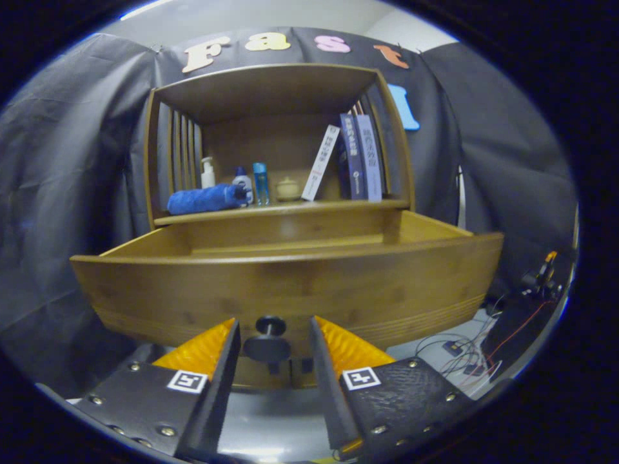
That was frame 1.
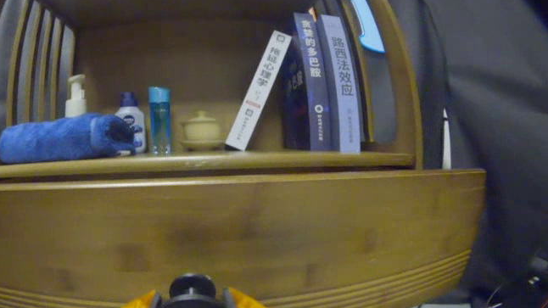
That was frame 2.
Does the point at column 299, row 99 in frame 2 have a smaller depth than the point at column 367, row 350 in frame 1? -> no
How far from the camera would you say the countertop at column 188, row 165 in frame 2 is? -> 0.242 metres
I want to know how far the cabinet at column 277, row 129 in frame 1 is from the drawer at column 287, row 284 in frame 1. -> 0.692 metres
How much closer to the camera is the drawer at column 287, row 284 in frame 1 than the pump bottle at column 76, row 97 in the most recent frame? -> 0.272 metres
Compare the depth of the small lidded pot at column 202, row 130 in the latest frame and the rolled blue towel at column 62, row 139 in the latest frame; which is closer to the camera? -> the rolled blue towel
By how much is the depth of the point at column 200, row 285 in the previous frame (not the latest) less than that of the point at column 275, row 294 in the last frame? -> 0.022 metres
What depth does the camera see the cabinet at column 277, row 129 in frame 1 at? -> 0.657 metres
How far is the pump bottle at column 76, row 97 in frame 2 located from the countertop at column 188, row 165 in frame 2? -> 0.366 metres
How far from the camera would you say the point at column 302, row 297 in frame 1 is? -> 0.152 metres
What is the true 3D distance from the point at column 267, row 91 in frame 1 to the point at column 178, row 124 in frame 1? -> 0.271 metres
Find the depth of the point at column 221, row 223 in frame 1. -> 0.463 metres
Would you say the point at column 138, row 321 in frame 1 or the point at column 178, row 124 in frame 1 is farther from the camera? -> the point at column 178, row 124 in frame 1
